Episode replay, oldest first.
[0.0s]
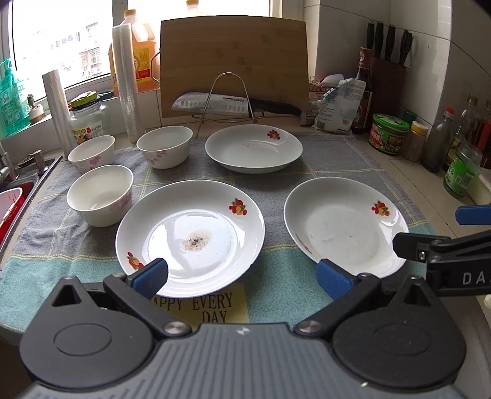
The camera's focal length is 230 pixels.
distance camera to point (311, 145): 0.49 meters
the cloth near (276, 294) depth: 0.23 meters
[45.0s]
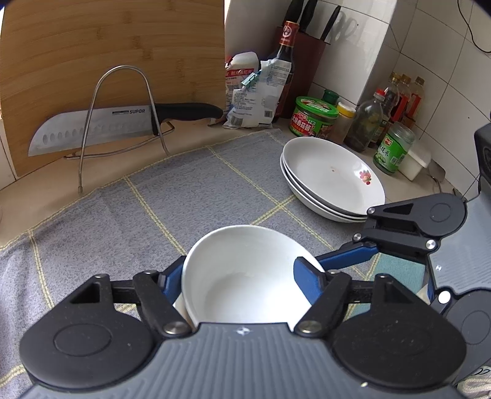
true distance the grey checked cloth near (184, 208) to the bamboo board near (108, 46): 0.24 meters
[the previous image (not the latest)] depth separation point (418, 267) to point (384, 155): 0.24 meters
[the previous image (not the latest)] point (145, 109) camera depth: 0.54 meters
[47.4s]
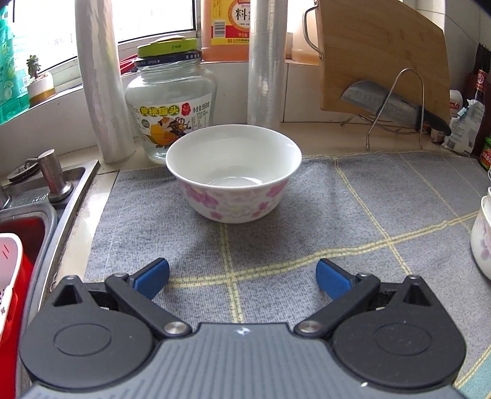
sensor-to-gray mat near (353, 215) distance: 0.20 meters
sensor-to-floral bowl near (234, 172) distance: 0.23 meters
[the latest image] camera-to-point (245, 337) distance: 0.05 meters
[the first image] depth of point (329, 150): 0.47 meters
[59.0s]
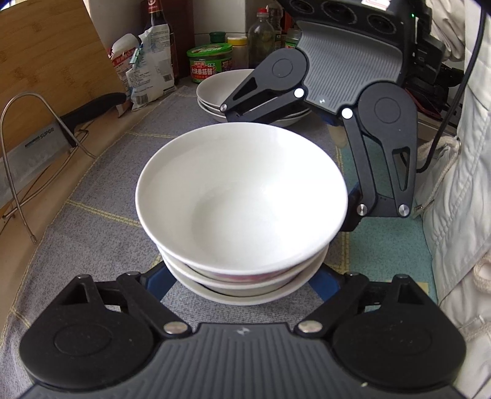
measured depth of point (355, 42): 0.11 meters
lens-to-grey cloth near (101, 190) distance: 0.24 meters
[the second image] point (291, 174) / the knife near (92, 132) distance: 0.26 meters
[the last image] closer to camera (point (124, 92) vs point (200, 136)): Point (200, 136)
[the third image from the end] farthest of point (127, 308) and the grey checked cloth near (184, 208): The grey checked cloth near (184, 208)
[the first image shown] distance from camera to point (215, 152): 0.42 meters
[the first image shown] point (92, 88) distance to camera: 0.54 meters
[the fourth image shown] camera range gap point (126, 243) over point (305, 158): 0.06 meters
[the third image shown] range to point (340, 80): 0.26 meters
